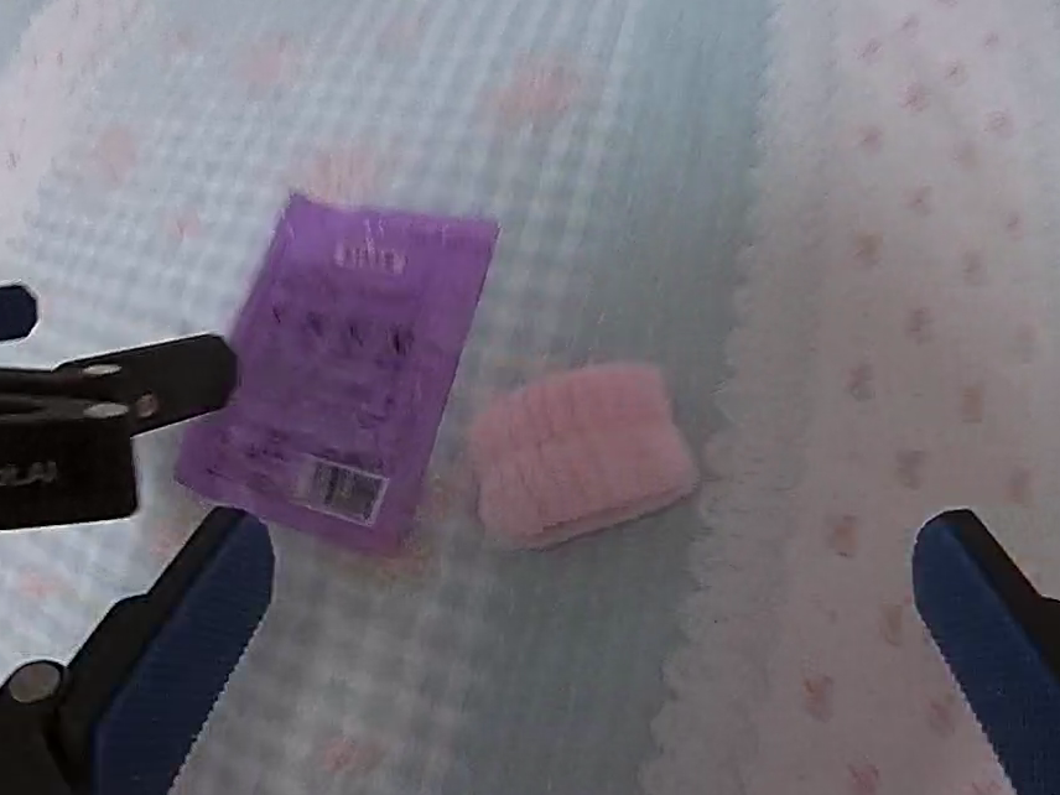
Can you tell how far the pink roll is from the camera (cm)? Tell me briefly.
24.7cm or so.
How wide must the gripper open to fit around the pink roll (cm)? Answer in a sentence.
It measures about 7.4cm.
